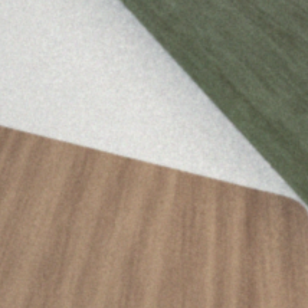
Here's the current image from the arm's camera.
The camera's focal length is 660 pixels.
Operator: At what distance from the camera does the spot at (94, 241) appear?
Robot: 36 centimetres
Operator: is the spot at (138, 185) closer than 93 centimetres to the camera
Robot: yes
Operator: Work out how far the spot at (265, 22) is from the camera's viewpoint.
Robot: 84 centimetres
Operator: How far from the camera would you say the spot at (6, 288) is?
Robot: 32 centimetres
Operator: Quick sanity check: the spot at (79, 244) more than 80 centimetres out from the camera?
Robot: no
